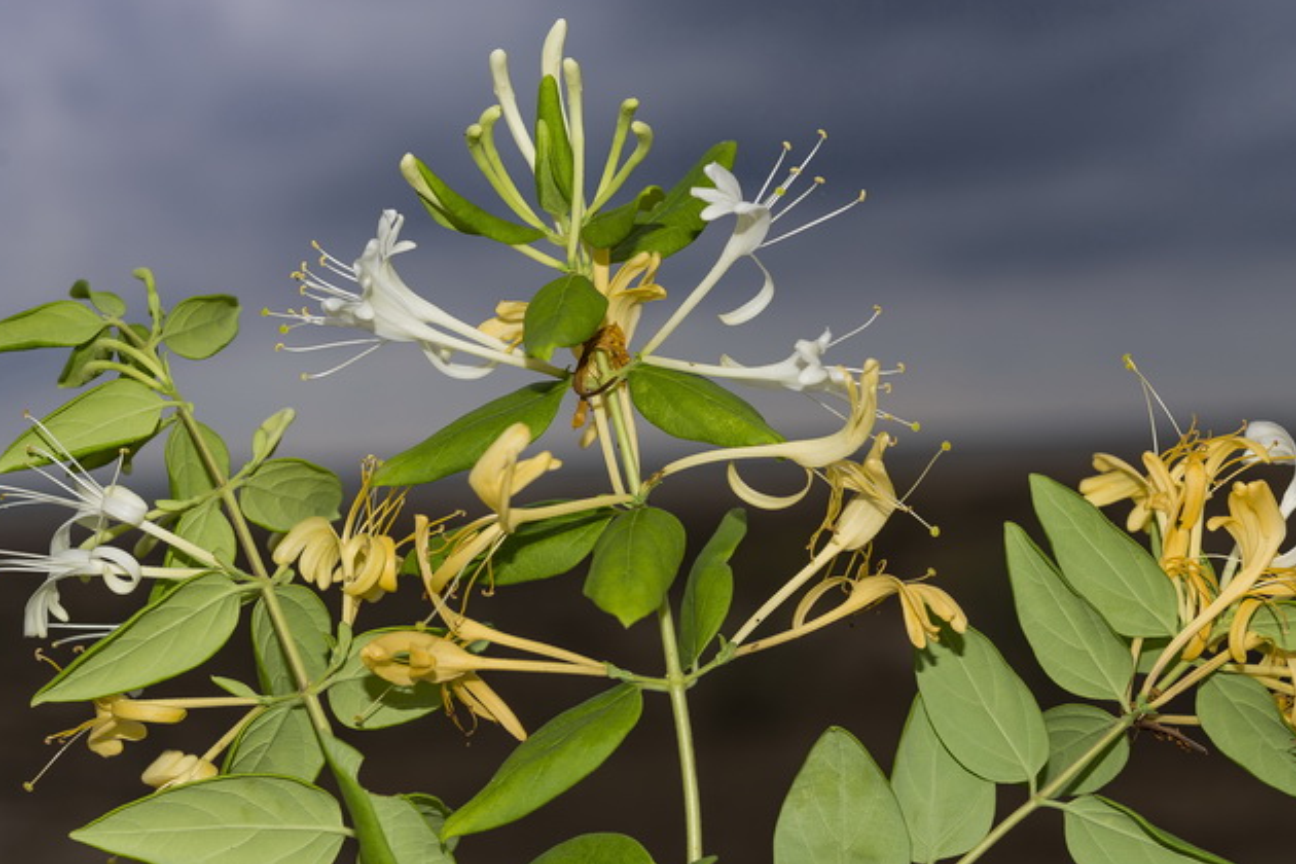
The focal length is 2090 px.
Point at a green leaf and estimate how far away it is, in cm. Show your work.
Location: (229, 832)
Edges: (73, 832), (346, 834)
Size in the image = sqrt((346 - 73)^2 + (834 - 832)^2) = 273 px
Real size: about 4.7 cm
Depth = focal length * real size / size in the image = 2090 * 4.7 / 273 = 36.0 cm
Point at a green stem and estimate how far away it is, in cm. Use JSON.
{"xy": [679, 710], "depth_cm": 35.9}
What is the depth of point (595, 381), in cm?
36.3
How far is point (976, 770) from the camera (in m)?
0.375
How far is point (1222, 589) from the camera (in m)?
0.367
